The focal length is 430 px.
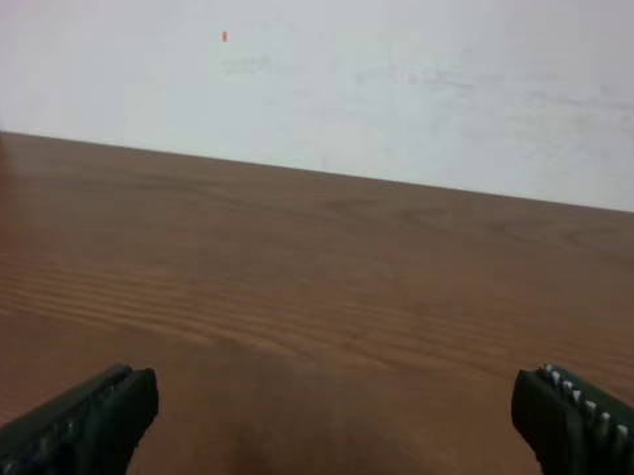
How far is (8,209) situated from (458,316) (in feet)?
1.570

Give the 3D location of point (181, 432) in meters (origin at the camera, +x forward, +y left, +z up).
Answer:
(0.265, 0.082, -0.119)

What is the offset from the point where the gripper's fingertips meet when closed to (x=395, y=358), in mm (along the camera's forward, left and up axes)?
(231, -57, -59)

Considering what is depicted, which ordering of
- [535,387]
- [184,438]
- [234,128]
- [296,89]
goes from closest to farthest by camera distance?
[535,387] → [184,438] → [296,89] → [234,128]

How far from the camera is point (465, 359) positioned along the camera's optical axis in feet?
1.081

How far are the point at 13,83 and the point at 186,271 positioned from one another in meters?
0.451

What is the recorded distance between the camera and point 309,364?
316mm

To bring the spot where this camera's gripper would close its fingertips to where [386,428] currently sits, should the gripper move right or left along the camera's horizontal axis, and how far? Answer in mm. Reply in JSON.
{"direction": "right", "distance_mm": 41}

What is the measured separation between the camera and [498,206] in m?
0.569

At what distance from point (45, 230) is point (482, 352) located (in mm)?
432

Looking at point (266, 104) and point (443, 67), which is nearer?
point (443, 67)

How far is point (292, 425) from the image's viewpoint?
0.895ft

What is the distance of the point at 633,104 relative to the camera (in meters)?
0.519

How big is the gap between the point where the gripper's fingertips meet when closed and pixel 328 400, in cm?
20.9

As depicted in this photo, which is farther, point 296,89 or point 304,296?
point 296,89

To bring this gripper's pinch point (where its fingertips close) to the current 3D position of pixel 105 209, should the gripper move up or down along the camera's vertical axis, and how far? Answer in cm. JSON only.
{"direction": "up", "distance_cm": 6.6}

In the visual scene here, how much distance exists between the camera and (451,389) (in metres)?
0.303

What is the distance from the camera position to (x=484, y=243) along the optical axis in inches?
19.03

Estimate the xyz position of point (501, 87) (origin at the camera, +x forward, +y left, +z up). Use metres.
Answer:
(0.532, -0.234, 0.191)

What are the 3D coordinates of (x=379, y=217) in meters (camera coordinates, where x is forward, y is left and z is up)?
(0.518, -0.076, 0.025)

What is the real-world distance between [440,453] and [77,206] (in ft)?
1.457

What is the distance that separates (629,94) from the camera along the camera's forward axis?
1.687 feet

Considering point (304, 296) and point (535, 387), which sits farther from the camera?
point (304, 296)

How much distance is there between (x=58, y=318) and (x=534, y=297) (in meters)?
0.415

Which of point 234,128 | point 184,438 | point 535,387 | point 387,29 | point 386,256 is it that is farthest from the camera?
point 234,128

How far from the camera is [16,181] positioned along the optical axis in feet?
1.737

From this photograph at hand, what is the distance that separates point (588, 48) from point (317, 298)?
44.6 cm
